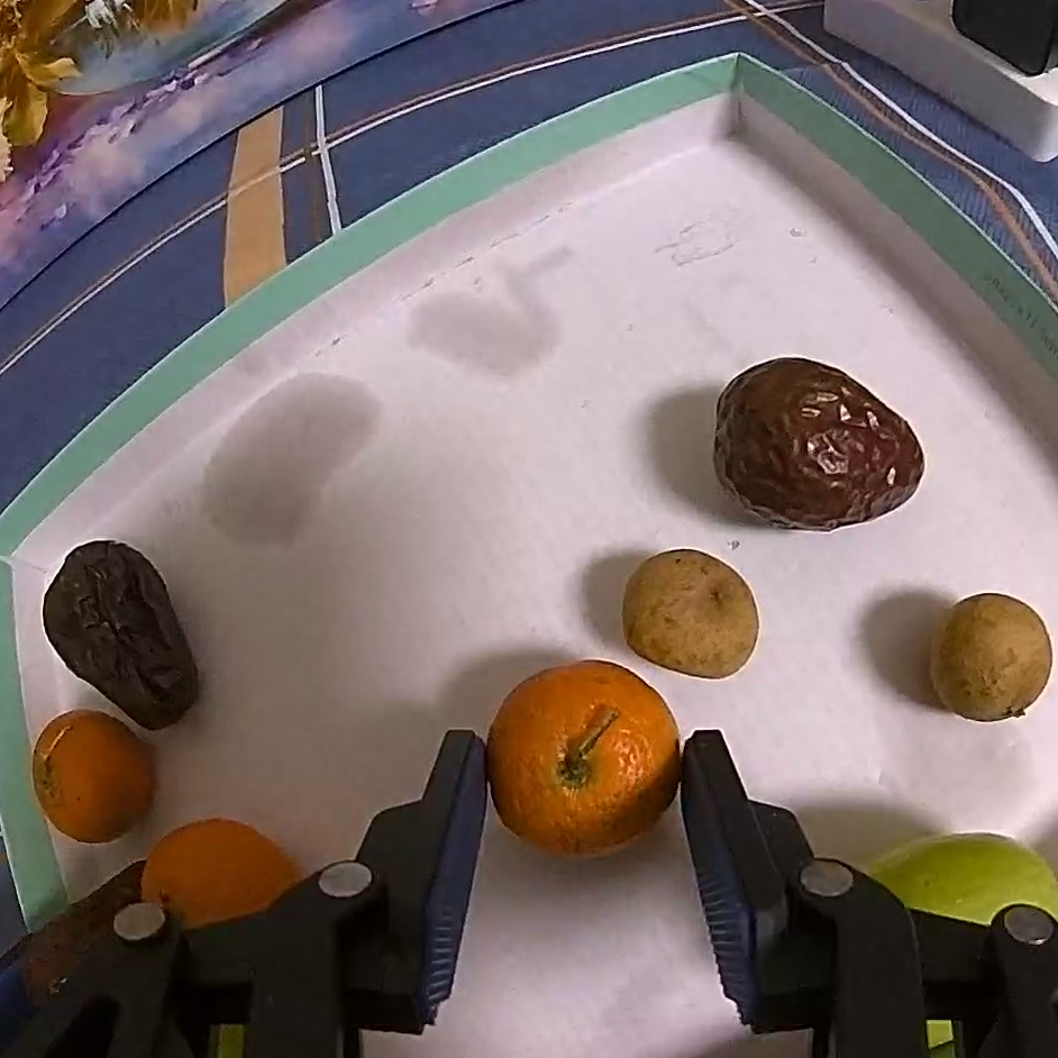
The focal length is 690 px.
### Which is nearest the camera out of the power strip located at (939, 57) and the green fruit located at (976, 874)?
The green fruit.

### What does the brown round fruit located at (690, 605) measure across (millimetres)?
26 millimetres.

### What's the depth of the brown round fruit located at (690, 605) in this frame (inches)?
4.9 inches.

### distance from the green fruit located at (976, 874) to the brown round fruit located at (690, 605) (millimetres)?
71 millimetres.

